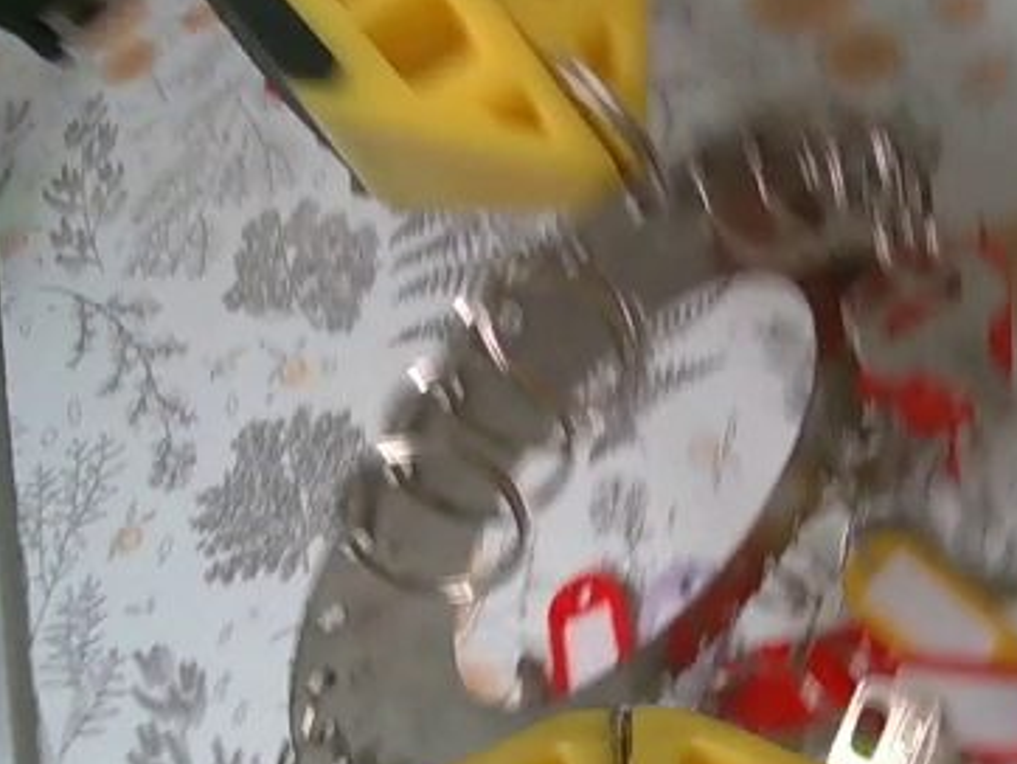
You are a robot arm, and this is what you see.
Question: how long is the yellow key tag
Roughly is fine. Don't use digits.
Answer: Thirty-nine millimetres

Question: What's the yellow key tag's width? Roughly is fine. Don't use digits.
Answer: Twenty-three millimetres

